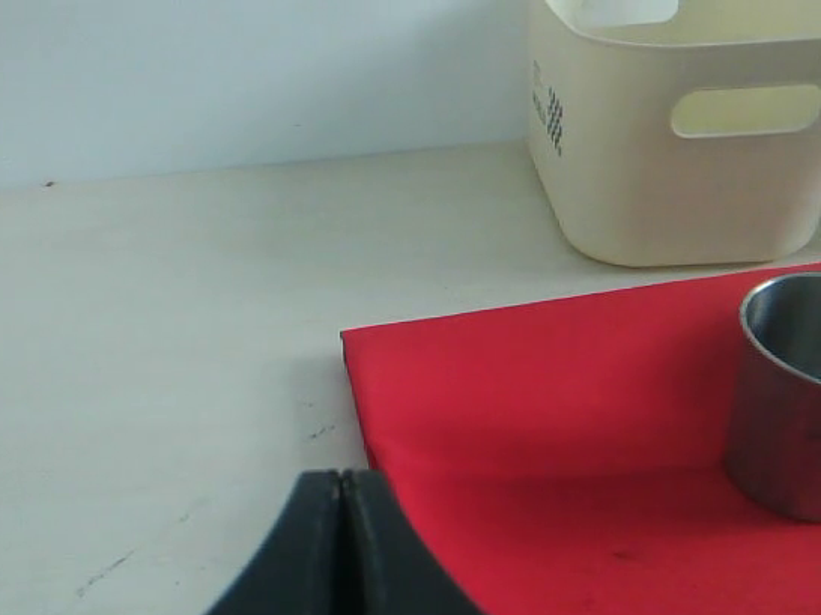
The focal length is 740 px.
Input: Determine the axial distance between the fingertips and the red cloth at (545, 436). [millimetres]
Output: 208 millimetres from the fingertips.
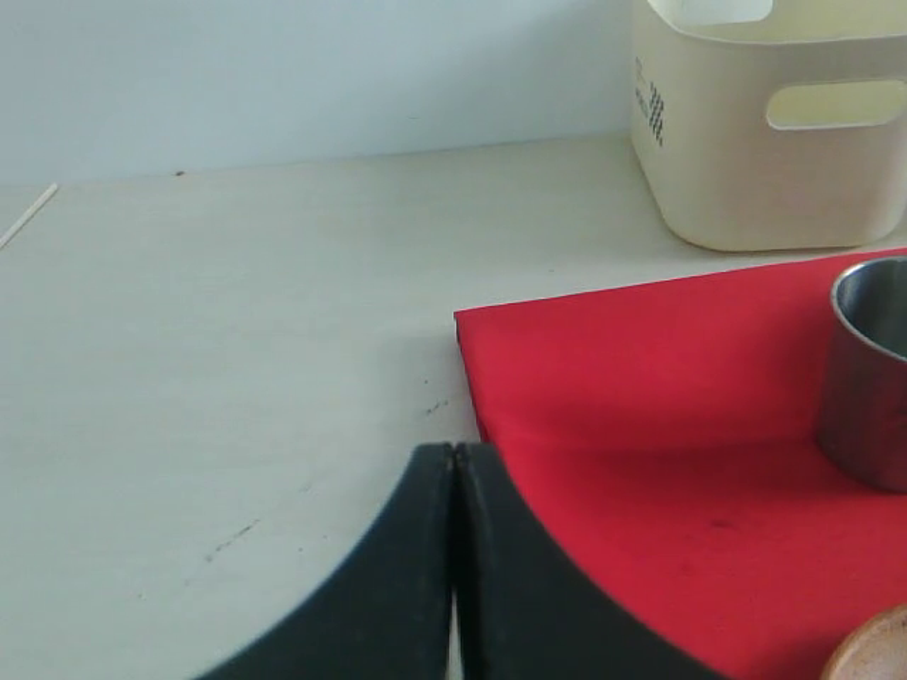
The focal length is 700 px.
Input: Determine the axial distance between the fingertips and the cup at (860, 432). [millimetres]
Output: 160 millimetres from the fingertips.
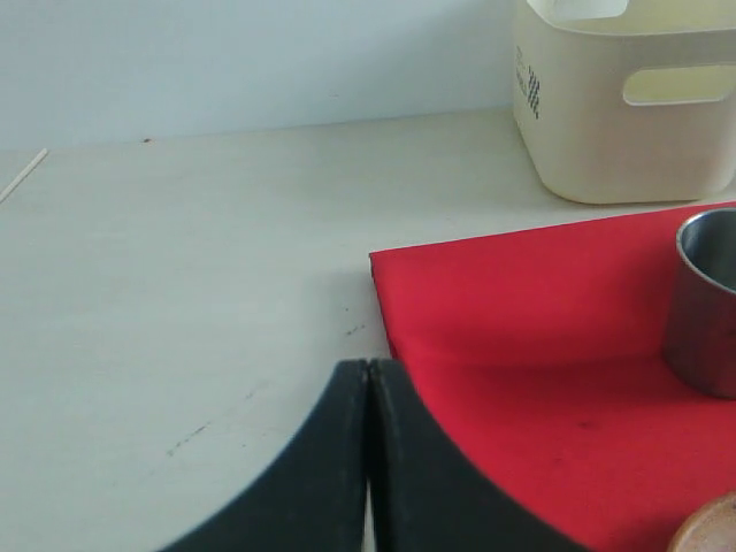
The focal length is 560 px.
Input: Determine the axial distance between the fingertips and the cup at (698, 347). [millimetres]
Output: 160 millimetres from the fingertips.
